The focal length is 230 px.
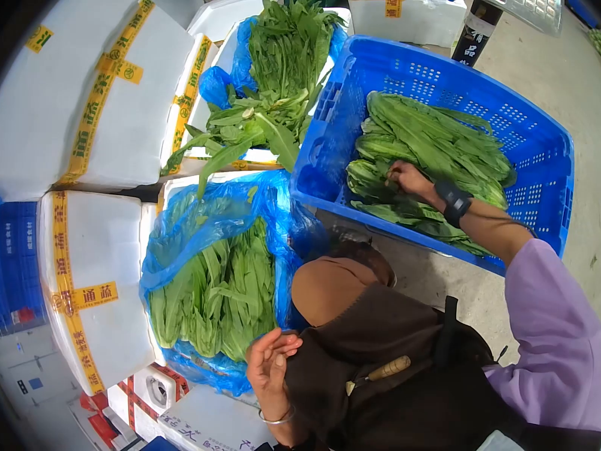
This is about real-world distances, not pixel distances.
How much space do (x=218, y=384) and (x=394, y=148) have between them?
2.799 feet

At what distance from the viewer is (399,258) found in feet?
2.419

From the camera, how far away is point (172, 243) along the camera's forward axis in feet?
2.116

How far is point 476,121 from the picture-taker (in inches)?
16.71

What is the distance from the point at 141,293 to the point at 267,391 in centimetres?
58.9

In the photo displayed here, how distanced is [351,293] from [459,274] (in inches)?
22.30

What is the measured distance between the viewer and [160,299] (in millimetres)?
597

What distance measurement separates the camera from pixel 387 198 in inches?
21.14

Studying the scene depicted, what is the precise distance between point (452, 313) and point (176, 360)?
0.854 m

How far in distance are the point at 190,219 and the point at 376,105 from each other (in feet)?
1.939

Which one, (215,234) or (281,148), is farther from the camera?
(281,148)

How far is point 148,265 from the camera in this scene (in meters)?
0.544

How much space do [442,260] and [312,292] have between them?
22.74 inches

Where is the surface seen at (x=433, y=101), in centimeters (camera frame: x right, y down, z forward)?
(34.4, -34.1, 48.1)

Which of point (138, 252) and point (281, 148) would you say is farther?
point (138, 252)

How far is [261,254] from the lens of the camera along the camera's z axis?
568 mm

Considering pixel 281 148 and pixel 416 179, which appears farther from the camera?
pixel 281 148

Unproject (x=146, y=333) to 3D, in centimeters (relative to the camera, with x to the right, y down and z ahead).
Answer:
(-56.4, 36.9, 62.8)

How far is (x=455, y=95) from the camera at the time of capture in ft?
1.326

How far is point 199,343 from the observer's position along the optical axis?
0.531 m

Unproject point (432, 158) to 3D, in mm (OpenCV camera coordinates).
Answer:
(334, -179, 505)
